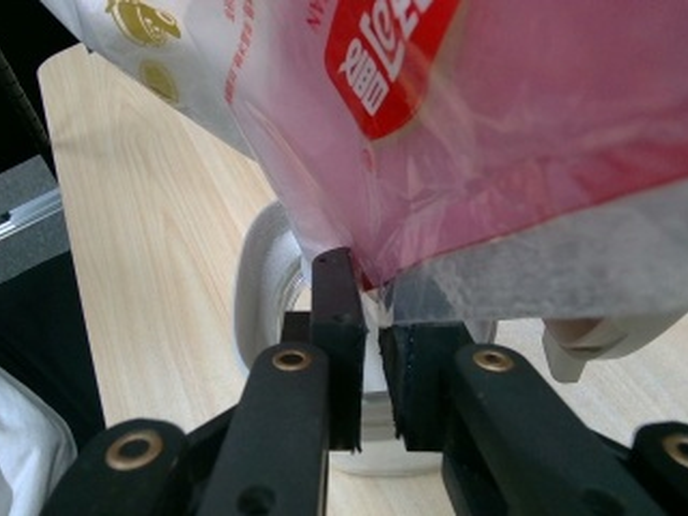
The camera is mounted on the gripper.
Operator: More than 3 in between the camera and the point near (269, 280)? Answer yes or no.
Robot: Yes
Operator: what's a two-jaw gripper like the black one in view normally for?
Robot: It's used to grasp and hold objects so they can be moved.
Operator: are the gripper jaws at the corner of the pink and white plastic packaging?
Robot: Yes, the jaws are right at the packaging's lower corner.
Operator: What's the distance to the point at (179, 222) from the camera position (inches)?
Robot: The camera depth at the point at (179, 222) is 12.1 in.
Operator: How far from the camera would you say the bag near (517, 130) is (inches)?
Robot: The distance from the camera to the bag near (517, 130) comes out to 2.2 in.
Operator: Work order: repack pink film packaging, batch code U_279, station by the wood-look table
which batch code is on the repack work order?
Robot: U_279
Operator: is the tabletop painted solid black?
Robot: No, light wood look
